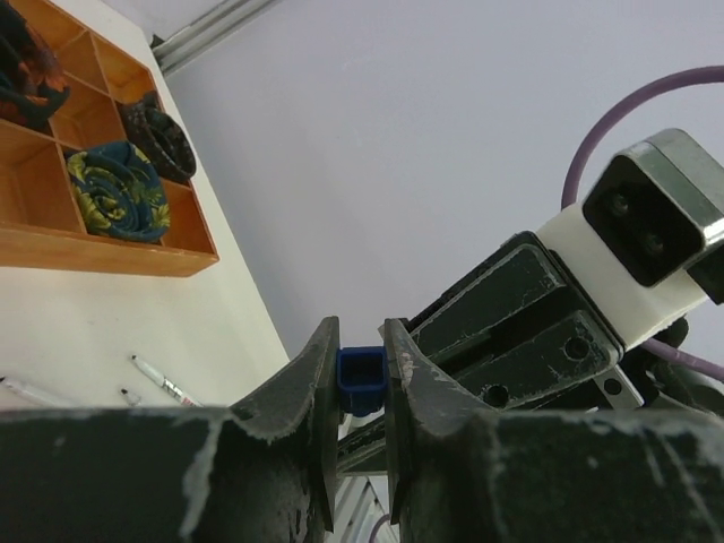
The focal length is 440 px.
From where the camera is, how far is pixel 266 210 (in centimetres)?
71.4

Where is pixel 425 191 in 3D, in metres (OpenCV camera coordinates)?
(0.085, -0.118, 0.660)

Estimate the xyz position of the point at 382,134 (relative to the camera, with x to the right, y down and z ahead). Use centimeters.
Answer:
(2.1, -20.7, 66.9)

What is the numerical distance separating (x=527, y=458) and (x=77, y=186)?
15.35 inches

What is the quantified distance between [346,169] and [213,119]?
0.25 metres

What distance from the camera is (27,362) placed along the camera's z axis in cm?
29.5

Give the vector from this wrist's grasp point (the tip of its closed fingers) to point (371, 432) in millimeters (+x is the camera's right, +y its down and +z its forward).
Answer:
(3, 40, 11)

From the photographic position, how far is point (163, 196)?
16.20 inches

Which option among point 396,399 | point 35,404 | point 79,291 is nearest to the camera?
point 396,399

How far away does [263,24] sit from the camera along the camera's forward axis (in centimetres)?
70.0

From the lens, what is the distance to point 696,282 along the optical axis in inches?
5.69

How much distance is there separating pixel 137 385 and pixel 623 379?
0.36m

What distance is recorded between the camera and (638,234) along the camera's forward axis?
15.4 cm

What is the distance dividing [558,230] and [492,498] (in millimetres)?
163

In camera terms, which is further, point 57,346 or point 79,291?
point 79,291

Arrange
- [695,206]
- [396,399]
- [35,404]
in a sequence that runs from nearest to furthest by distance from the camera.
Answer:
1. [396,399]
2. [695,206]
3. [35,404]

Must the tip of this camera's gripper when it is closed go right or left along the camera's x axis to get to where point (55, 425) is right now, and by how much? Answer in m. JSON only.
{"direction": "left", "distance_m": 0.022}

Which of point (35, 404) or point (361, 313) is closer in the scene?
point (35, 404)

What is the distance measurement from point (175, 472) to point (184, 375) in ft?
1.45

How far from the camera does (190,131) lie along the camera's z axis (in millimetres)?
733

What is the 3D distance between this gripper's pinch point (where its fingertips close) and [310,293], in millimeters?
564

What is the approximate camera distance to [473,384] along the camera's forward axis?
16.3 centimetres

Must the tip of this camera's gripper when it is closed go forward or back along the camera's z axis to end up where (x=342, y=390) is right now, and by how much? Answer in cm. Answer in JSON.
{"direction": "back", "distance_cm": 3.8}

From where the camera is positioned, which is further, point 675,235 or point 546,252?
point 546,252

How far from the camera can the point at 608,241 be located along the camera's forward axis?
0.549 feet

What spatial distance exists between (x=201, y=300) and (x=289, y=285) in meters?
0.21

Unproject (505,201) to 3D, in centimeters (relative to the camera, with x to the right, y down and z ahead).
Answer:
(19.7, -9.9, 63.7)
